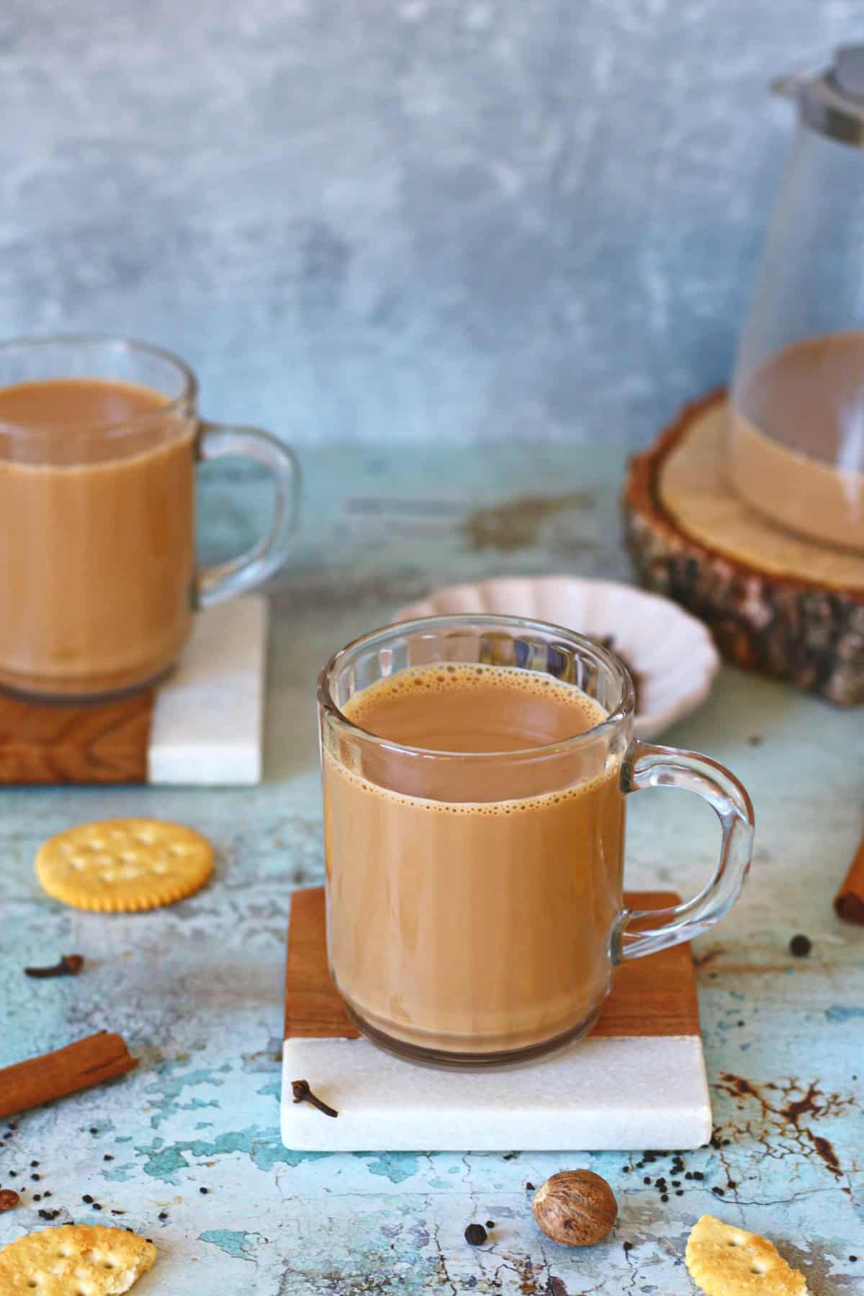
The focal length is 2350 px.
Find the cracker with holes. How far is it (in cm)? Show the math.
Position in the image: (124, 865)
Edges: (37, 868), (212, 860)
Size in the image = √((212 - 37)² + (868 - 860)²) = 175 px
Real size ≈ 4.8 cm
Depth = focal length × real size / size in the image = 2350 × 4.8 / 175 = 64.5 cm
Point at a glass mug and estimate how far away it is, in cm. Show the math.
Position in the image: (494, 848)
Edges: (486, 1065), (502, 618)
Size in the image = √((502 - 486)² + (1065 - 618)²) = 447 px
Real size ≈ 10.3 cm
Depth = focal length × real size / size in the image = 2350 × 10.3 / 447 = 54.1 cm
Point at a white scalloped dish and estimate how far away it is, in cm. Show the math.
Position in the image: (612, 620)
Edges: (435, 591), (716, 674)
Size in the image = √((716 - 435)² + (674 - 591)²) = 293 px
Real size ≈ 9.3 cm
Depth = focal length × real size / size in the image = 2350 × 9.3 / 293 = 74.6 cm
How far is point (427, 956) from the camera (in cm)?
53.8
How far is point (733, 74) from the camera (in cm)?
84.9
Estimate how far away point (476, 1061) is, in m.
0.55
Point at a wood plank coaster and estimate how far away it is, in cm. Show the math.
Position in the image: (515, 1101)
Edges: (285, 1065), (705, 1077)
Size in the image = √((705 - 285)² + (1077 - 1065)²) = 420 px
Real size ≈ 9.8 cm
Depth = focal length × real size / size in the image = 2350 × 9.8 / 420 = 54.8 cm
